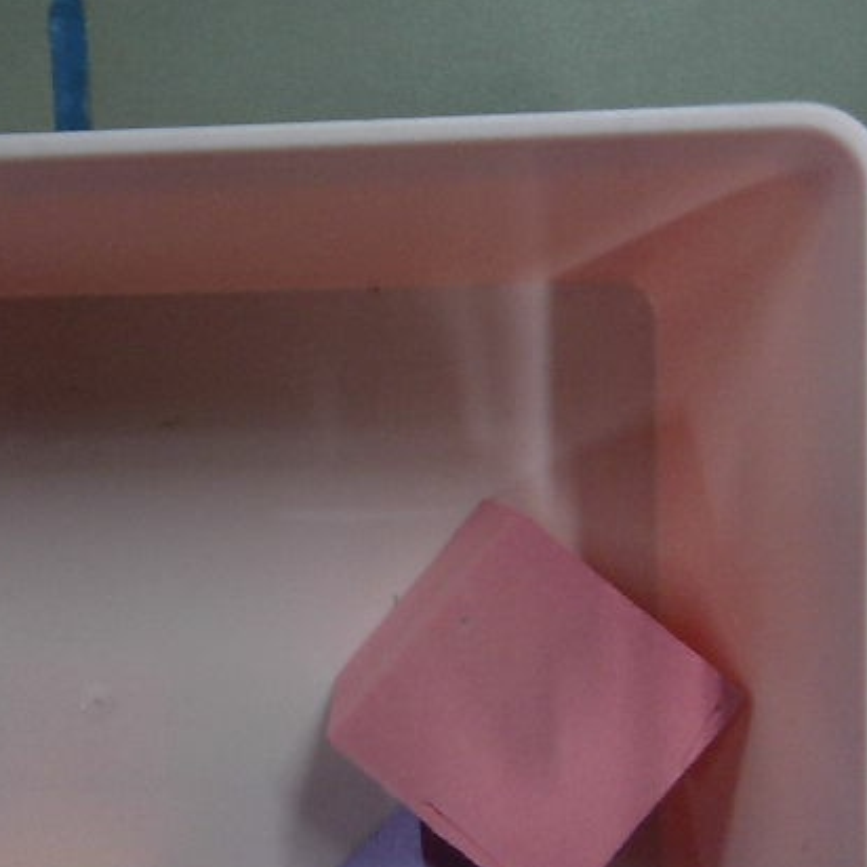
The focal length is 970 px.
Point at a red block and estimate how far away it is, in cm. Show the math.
Location: (518, 701)
Edge pixels: (428, 822), (620, 593)
Size in pixels = √((620 − 428)² + (822 − 593)²) = 299 px
True size ≈ 6.2 cm
Distance from the camera = focal length × true size / size in pixels = 970 × 6.2 / 299 = 20.1 cm
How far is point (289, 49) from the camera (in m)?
0.27
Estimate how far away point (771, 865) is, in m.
0.20
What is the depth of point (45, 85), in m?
0.27
